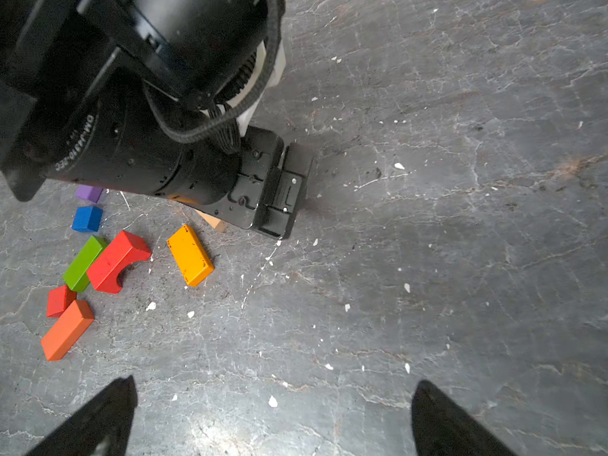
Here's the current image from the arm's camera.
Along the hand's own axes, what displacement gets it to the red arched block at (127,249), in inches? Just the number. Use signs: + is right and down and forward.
-6.1, 2.7, 8.1
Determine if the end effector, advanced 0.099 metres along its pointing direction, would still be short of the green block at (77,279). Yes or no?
Yes
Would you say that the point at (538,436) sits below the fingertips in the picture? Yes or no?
Yes
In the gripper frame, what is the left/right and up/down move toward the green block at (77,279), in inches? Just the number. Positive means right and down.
-9.1, 4.6
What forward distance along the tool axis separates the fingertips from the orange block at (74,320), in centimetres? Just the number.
18.5
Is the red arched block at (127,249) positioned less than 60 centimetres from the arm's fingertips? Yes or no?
Yes
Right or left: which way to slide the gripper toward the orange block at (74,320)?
left
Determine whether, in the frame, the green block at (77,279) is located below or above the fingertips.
Above
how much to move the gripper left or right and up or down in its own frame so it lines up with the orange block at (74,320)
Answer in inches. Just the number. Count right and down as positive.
-8.7, 5.6
